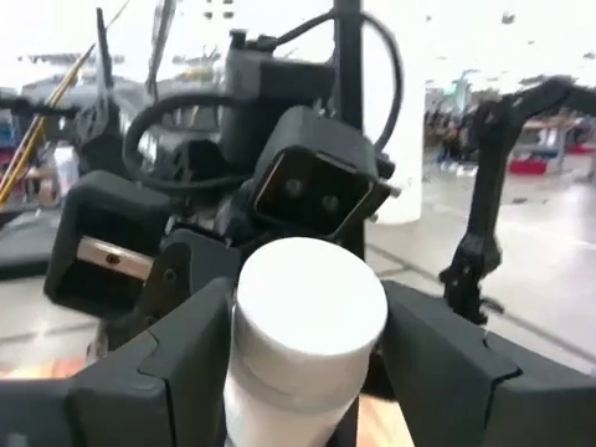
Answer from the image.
Determine the additional camera distance of pixel (258, 191) over pixel (333, 371). Answer in cm. Digits only.

10

In terms of distance from the camera, by what margin does pixel (407, 128) exceed pixel (319, 307)? Answer in cm. Digits only.

373

Need the farther of pixel (555, 347) and pixel (65, 360) from the camera.

pixel (555, 347)

How far is pixel (546, 288) from me, looking through this camera? Answer in cm. Digits only.

299

How far are pixel (407, 128) and pixel (319, 307) from each other? Answer in cm. Digits only.

396

If you stretched a string from pixel (65, 360) straight to pixel (258, 191), how long would it be? Answer in cm. Digits only.

71

Measure pixel (333, 371) to pixel (555, 347), straight line. Answer in cm. Digits only.

269

